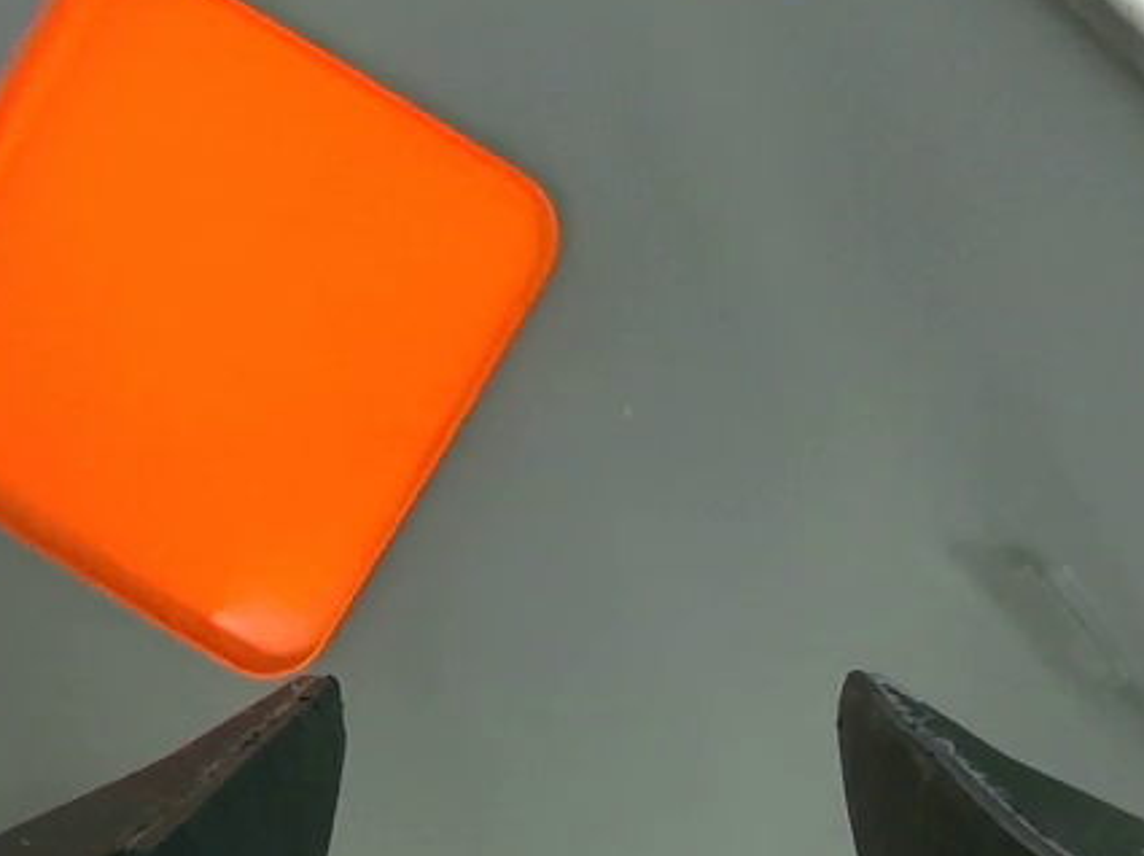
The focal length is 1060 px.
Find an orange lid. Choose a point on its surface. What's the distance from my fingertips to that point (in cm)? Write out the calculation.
Where the fingertips would meet: at (588, 702), depth ≈ 14.9 cm
Orange lid: at (205, 297), depth ≈ 33.7 cm
Forward = object depth - fingertip depth = 33.7 - 14.9 = 18.8 cm
Right of the fingertips ≈ -12.2 cm
Down from the fingertips ≈ -10.6 cm
Distance = sqrt(forward^2 + right^2 + down^2) = sqrt(18.8^2 + (-12.2)^2 + (-10.6)^2) = 24.8 cm
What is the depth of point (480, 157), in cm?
32.8
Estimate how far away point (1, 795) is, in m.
0.355
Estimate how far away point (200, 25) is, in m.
0.330
